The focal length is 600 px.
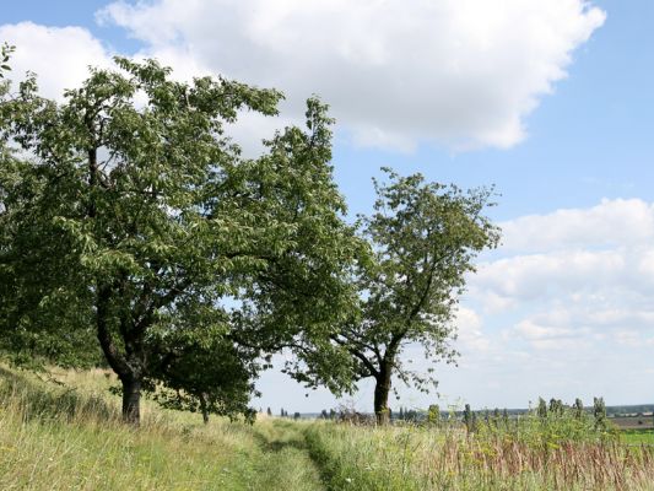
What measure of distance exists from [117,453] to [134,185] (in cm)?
797

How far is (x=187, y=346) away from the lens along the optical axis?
19.7 m

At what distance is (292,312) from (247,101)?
8.06 meters

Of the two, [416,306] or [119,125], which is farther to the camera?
[416,306]

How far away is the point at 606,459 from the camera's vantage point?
8.90 meters

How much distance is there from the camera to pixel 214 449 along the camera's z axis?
17.4 metres

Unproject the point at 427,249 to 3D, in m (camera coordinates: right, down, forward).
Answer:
(5.86, 0.25, 34.94)

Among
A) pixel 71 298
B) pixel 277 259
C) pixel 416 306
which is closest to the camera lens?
pixel 71 298

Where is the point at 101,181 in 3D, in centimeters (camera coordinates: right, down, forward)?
(-683, -195, 1813)

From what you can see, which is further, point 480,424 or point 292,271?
point 292,271

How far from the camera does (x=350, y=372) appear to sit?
72.7 feet

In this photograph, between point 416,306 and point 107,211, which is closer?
point 107,211

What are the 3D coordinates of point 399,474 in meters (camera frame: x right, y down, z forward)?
(1.38, 4.35, 11.41)

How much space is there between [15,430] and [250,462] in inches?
423

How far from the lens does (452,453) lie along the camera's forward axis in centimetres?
1072

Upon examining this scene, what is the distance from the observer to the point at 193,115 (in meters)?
20.4

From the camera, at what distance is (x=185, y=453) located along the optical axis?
14.9 metres

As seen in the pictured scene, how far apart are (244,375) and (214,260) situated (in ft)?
19.5

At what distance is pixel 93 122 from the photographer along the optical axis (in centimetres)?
1859

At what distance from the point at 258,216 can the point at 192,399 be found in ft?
24.7

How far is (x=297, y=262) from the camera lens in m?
19.5

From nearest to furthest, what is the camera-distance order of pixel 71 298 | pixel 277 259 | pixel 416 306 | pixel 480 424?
pixel 480 424 < pixel 71 298 < pixel 277 259 < pixel 416 306

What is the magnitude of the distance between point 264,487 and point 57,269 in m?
8.53
